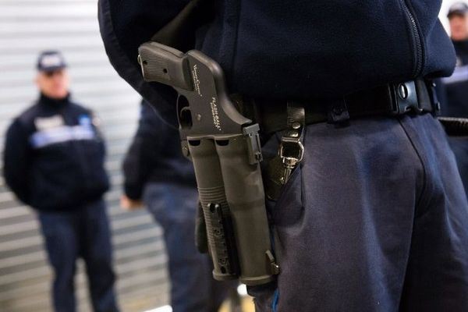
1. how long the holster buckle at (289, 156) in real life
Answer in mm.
63
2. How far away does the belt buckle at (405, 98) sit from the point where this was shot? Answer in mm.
1120
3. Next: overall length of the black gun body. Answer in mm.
349
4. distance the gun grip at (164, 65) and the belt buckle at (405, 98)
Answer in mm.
350
